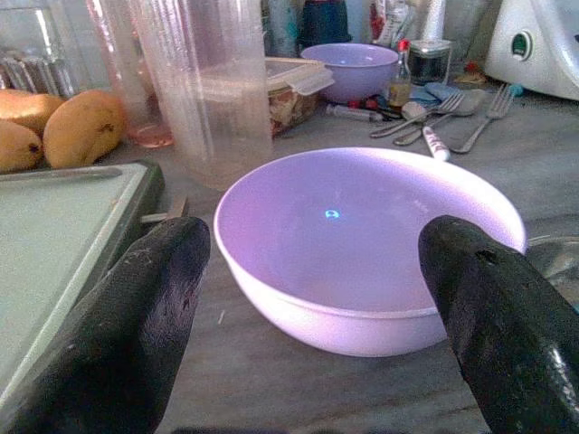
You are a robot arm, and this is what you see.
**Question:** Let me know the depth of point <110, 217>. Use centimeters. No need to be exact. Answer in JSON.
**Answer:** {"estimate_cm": 26}

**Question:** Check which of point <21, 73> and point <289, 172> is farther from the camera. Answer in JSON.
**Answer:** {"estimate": "point <21, 73>"}

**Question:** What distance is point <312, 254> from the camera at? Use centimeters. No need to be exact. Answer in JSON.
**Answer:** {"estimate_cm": 22}

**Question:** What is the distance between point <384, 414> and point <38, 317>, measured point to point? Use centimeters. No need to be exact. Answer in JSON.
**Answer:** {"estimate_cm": 17}

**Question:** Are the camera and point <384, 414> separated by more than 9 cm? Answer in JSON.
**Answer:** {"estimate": true}

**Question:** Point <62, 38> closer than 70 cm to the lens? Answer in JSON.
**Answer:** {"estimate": true}

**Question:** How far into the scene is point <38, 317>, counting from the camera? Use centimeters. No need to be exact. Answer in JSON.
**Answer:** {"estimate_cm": 19}

